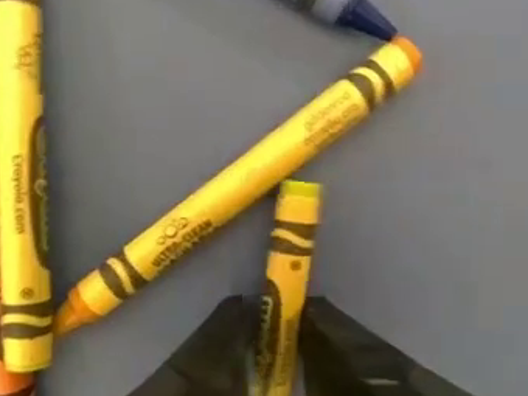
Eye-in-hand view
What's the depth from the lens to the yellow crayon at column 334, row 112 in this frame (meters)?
Roughly 0.089m
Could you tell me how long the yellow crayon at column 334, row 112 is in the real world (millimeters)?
Roughly 83mm
